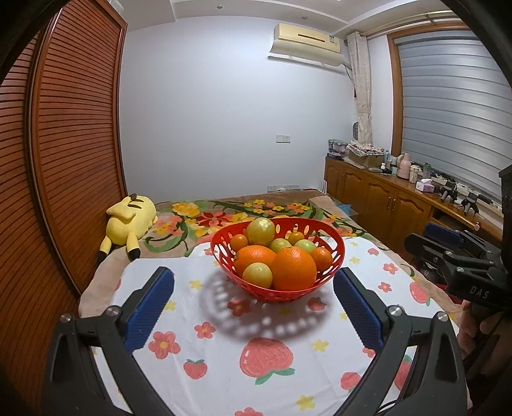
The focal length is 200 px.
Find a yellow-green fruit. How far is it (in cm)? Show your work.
Pixel: (260, 230)
Edges: (246, 229), (274, 233)
Apparent size = sqrt((274 - 246)^2 + (233 - 229)^2) = 28 px
Actual size ≈ 6.0 cm
Depth = focal length * actual size / apparent size = 200 * 6.0 / 28 = 42.9 cm
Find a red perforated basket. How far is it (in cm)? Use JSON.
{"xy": [337, 248], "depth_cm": 35.0}
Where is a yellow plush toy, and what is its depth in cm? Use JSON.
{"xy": [128, 221], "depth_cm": 83.9}
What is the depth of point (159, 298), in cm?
9.1
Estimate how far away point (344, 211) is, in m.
1.873
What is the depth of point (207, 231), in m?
1.123
